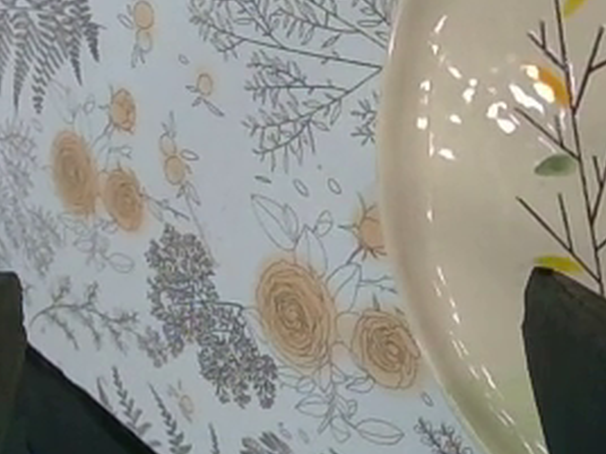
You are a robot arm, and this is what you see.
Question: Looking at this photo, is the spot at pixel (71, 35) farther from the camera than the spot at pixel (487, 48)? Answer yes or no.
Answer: yes

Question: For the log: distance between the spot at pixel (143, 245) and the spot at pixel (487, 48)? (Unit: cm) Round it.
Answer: 20

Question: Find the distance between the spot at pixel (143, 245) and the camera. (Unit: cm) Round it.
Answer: 37

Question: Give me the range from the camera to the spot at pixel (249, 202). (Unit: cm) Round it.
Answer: 32

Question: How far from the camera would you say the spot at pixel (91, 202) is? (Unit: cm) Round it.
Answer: 40

